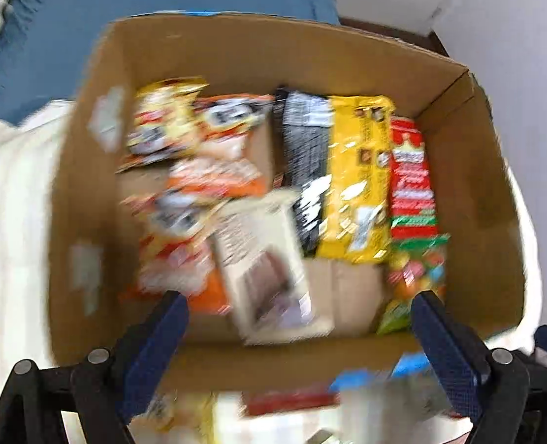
Seen from the camera, pixel column 526, row 18 lies at a depth of 90.5cm.
The camera depth at pixel column 156, row 238 is 20.4cm.
The image puts pixel column 511, row 340 at a depth of 27.0cm.
